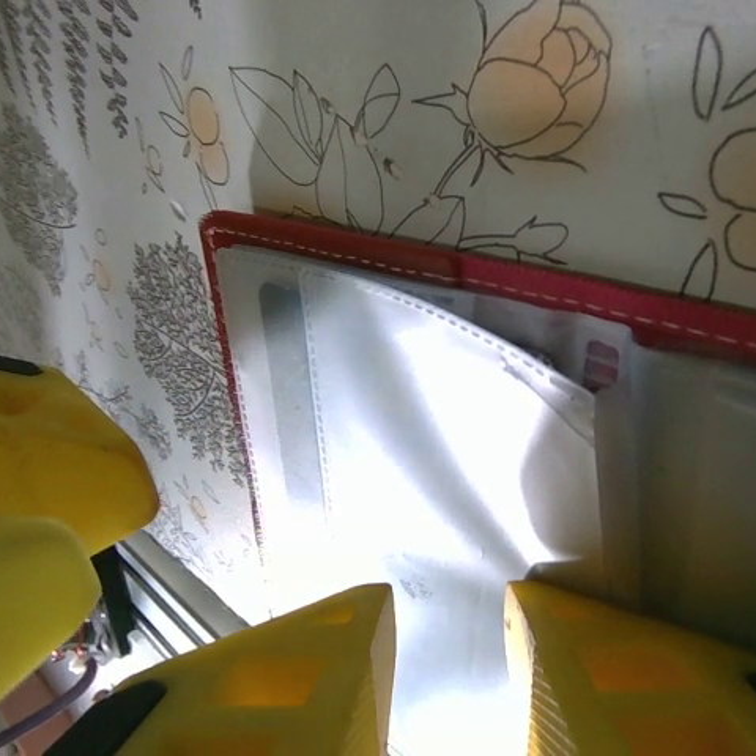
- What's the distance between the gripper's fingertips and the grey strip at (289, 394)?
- About 0.047 m.
